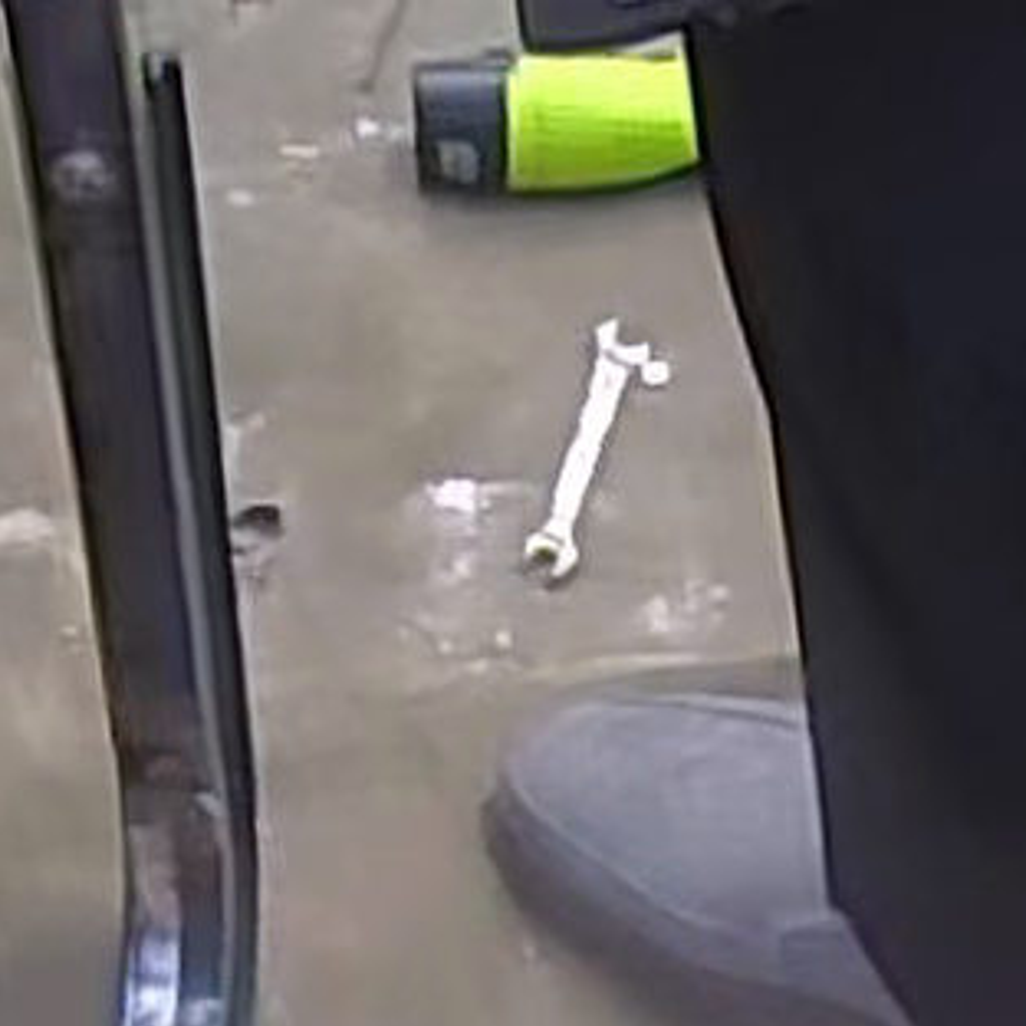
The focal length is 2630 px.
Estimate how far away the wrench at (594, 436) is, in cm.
93.4
